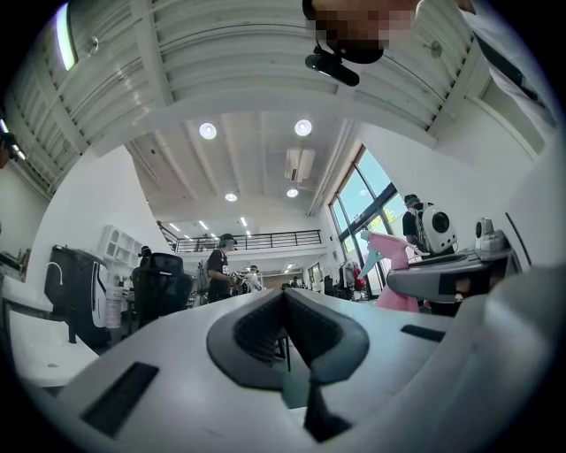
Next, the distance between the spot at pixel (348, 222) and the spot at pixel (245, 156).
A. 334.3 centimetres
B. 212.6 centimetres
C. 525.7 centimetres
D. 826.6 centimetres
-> C. 525.7 centimetres
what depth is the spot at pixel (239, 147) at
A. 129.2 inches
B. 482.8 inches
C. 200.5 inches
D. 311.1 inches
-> C. 200.5 inches
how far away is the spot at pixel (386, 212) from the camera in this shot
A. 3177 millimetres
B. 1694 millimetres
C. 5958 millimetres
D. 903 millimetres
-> A. 3177 millimetres
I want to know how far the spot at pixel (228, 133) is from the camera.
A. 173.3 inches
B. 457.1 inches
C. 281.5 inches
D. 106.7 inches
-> A. 173.3 inches
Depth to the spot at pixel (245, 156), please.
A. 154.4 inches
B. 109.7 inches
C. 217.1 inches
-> C. 217.1 inches
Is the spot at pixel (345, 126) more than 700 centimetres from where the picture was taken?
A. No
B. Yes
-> A. No
